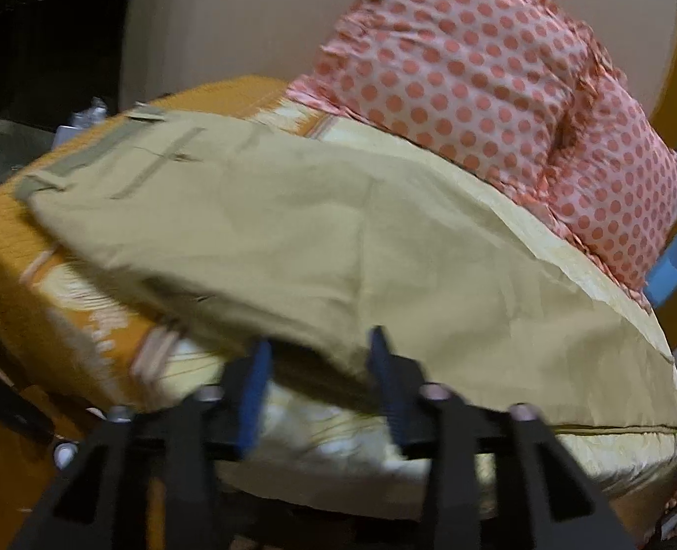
distance camera to the spot at pixel (138, 126) ... 22.0 centimeters
measured depth of the spot at pixel (379, 419) ... 13.4 centimeters
closer to camera (the spot at pixel (332, 53) vs the spot at pixel (157, 379)) ... the spot at pixel (157, 379)
closest between the spot at pixel (191, 37) and the spot at pixel (324, 387) ... the spot at pixel (324, 387)
distance from camera to the spot at pixel (120, 349) ... 11.2 centimeters
Euclidean the spot at pixel (332, 53)–the spot at pixel (191, 37) ... 38.1 centimeters
